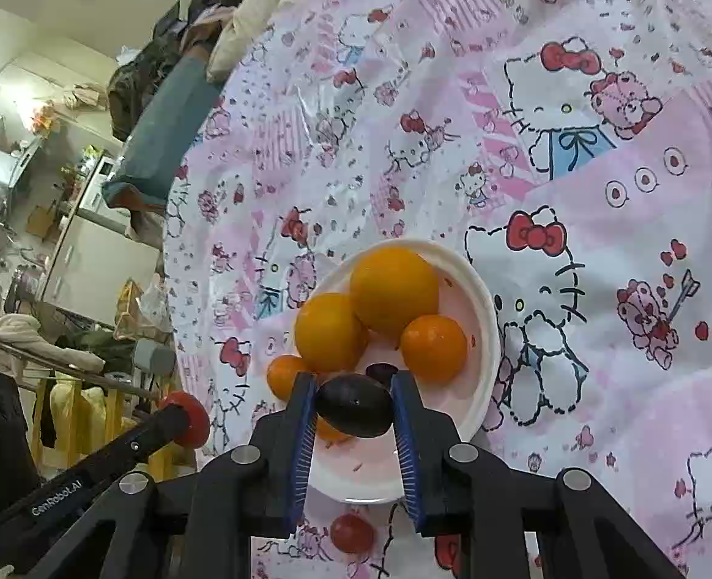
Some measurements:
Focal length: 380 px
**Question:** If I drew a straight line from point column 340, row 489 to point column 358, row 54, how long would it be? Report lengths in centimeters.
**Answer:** 49.3 centimeters or so.

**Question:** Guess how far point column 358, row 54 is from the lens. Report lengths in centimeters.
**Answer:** Its depth is about 43.4 centimeters.

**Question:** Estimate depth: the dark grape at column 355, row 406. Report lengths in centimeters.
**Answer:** Roughly 11.0 centimeters from the viewpoint.

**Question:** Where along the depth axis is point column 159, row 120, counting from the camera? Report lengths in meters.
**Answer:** Depth: 0.571 meters.

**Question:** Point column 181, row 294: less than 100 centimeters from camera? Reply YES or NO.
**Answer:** YES

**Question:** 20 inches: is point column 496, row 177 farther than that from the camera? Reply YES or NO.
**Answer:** NO

